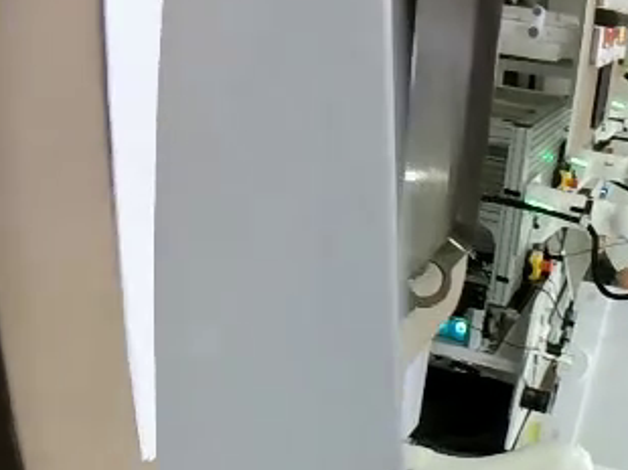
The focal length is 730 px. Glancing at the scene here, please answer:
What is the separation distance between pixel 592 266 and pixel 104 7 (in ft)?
8.562

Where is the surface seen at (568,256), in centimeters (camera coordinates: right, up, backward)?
(95.5, -7.2, -264.3)

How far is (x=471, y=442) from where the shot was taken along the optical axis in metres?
2.748

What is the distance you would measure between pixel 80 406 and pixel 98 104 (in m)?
0.151

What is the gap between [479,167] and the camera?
0.876 meters

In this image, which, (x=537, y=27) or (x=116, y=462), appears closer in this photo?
(x=116, y=462)

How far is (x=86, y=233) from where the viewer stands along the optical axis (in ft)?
1.120

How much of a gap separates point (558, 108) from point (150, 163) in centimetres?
240.1

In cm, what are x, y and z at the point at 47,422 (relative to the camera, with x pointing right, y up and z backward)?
(-13.3, -9.0, -33.7)

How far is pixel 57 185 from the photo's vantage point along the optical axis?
31.9 centimetres

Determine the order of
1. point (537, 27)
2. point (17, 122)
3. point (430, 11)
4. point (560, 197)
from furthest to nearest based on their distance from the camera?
point (560, 197)
point (537, 27)
point (430, 11)
point (17, 122)

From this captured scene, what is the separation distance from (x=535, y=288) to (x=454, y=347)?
55.3cm

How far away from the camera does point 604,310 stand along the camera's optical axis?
97.67 inches

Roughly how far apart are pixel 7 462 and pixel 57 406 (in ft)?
0.199

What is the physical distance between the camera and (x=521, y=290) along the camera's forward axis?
2.649m

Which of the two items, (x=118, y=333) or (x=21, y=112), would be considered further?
(x=118, y=333)

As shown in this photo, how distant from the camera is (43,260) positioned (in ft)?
1.047

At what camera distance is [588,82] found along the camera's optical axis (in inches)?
84.01

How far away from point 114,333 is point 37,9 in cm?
17.2

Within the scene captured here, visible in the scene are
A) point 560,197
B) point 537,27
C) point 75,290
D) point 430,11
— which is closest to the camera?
point 75,290

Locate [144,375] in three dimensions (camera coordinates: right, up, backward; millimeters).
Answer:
(-98, -79, -406)

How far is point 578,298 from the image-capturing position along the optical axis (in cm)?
254.2

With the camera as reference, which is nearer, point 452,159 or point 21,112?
point 21,112
